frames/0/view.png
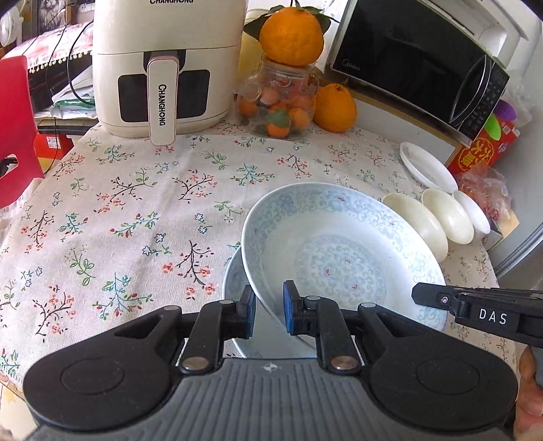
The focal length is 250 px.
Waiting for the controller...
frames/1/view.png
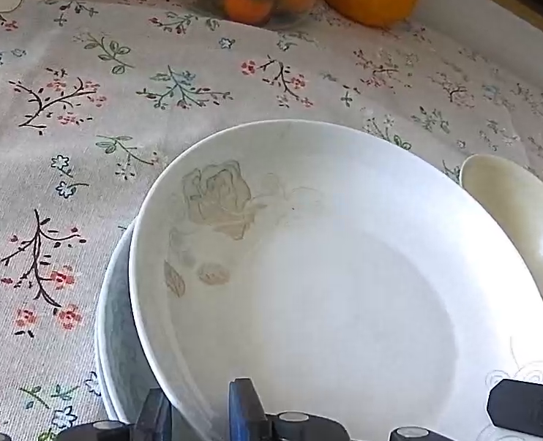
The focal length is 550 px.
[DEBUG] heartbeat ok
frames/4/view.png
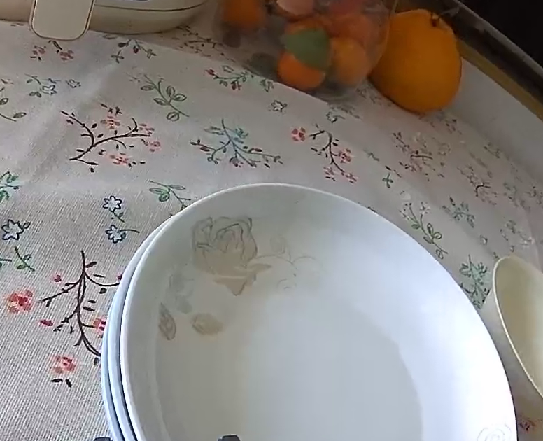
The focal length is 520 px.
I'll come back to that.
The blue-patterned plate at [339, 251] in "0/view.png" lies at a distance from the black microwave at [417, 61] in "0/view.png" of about 0.48 m.
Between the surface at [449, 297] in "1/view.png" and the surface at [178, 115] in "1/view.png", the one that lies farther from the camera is the surface at [178, 115] in "1/view.png".
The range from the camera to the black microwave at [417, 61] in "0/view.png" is 0.37 m.
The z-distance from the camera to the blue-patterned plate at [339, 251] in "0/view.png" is 0.20 m.
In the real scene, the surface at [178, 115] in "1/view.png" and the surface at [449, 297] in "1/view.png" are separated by 0.17 m, point to point.
